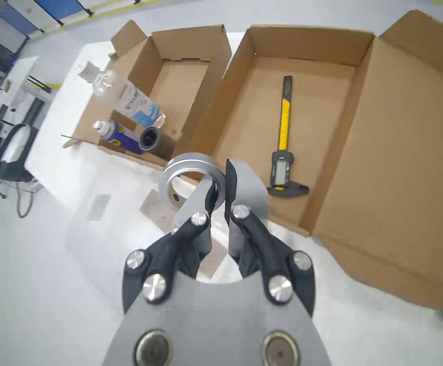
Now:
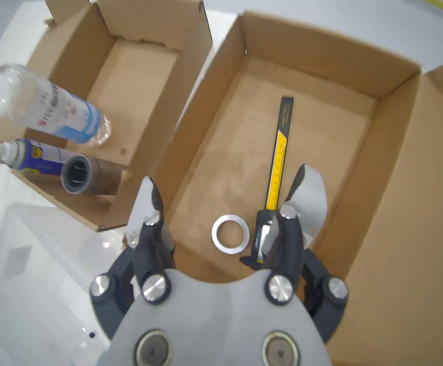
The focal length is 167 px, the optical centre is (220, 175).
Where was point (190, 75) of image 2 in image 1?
[218, 73]
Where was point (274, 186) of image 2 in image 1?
[284, 134]
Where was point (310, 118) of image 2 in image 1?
[306, 87]
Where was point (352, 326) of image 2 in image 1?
[350, 204]
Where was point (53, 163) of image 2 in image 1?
[129, 138]
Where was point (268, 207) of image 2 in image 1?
[280, 148]
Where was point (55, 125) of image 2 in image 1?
[135, 110]
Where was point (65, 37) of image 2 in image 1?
[132, 62]
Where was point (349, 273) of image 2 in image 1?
[338, 165]
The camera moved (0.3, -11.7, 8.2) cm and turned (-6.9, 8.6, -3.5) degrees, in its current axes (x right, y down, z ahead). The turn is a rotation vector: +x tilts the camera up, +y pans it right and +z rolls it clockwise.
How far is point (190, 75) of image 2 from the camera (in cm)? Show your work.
Match in image 1: (218, 73)
Lens distortion: small
With the camera's turn undone = (218, 73) rotated by (6.9, -8.6, 3.5) degrees = (199, 41)
Parallax in y = 41 - 75 = -34 px
Pixels from centre = 41 - 175 = -134 px
Depth = (focal length * move down - pixels from centre * move ahead) / parallax = (167 * (-11.7) - (-134) * 8.2) / (-34) = (-1953.9 - (-1098.8)) / (-34) = -855.1 / (-34) = 25.2 cm
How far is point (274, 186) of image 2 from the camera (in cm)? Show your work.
Match in image 1: (284, 134)
Lens distortion: small
With the camera's turn undone = (284, 134) rotated by (6.9, -8.6, 3.5) degrees = (261, 118)
Parallax in y = 118 - 186 = -68 px
Pixels from centre = 118 - 175 = -57 px
Depth = (focal length * move down - pixels from centre * move ahead) / parallax = (167 * (-11.7) - (-57) * 8.2) / (-68) = (-1953.9 - (-467.4)) / (-68) = -1486.5 / (-68) = 21.9 cm
